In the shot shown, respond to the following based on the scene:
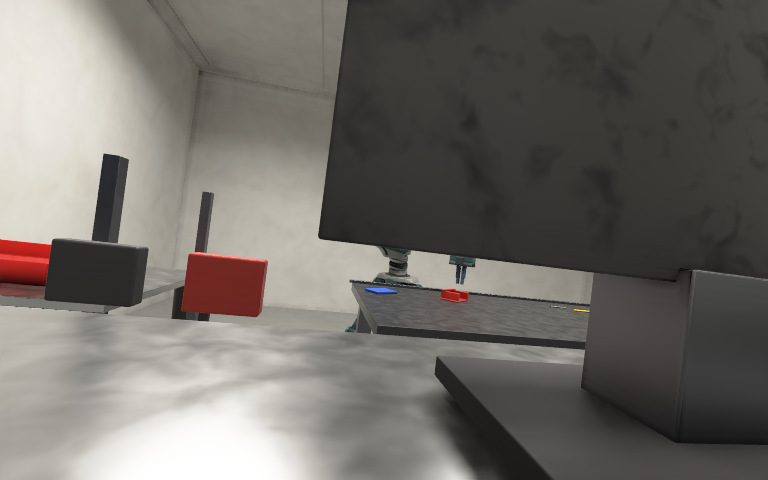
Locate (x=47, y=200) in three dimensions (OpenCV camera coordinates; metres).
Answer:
(-2.414, -0.283, 2.378)

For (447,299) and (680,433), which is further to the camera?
(447,299)

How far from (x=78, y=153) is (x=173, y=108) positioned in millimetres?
1663

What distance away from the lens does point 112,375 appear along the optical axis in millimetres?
268

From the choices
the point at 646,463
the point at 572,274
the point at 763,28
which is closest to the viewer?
the point at 646,463

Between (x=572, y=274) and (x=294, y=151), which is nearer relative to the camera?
(x=294, y=151)

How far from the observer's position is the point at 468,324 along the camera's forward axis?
1071mm

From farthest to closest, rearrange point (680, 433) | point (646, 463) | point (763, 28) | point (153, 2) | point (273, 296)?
point (273, 296), point (153, 2), point (763, 28), point (680, 433), point (646, 463)

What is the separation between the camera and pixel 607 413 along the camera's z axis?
9.44 inches

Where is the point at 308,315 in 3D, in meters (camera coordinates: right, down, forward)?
(-1.023, 1.023, 4.492)

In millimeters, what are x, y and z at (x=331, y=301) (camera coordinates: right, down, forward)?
(-774, 907, 4888)

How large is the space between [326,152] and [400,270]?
124.99 inches

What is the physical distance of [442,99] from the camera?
191mm

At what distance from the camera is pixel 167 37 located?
3672mm

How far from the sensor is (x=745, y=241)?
22.9cm

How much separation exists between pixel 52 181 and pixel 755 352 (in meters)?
3.465

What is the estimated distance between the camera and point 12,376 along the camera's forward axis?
0.812 feet

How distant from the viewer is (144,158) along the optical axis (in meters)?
3.522

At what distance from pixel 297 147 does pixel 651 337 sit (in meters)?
4.981

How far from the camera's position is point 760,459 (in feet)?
0.659

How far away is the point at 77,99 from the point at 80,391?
3.343 metres

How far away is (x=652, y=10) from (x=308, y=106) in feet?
16.714

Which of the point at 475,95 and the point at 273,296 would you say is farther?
the point at 273,296
